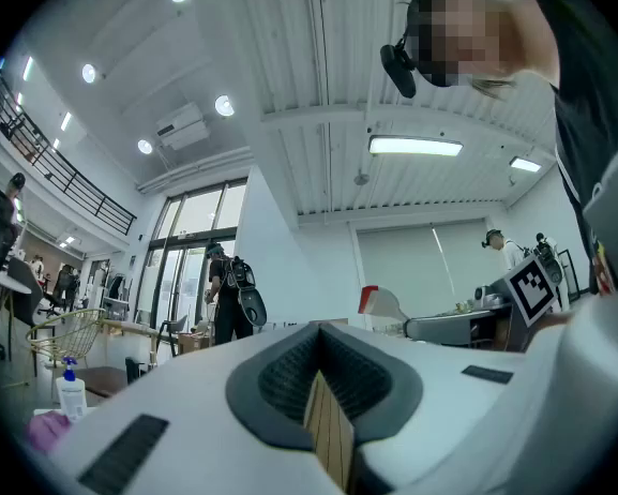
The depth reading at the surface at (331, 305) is 8.2ft.
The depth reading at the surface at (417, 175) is 7.1ft.
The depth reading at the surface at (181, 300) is 10.3ft.
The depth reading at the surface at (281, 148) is 5.7ft.
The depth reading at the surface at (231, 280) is 5.5ft.
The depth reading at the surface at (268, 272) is 9.2ft.
